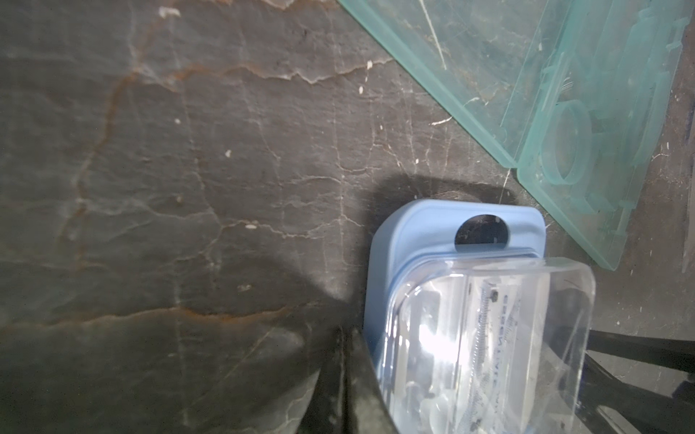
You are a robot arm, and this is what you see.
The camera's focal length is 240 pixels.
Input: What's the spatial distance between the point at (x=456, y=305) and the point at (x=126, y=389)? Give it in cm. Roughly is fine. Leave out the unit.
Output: 10
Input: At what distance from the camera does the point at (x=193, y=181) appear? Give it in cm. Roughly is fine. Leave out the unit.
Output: 7
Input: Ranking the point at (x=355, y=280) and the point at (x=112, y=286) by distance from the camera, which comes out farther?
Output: point at (x=355, y=280)
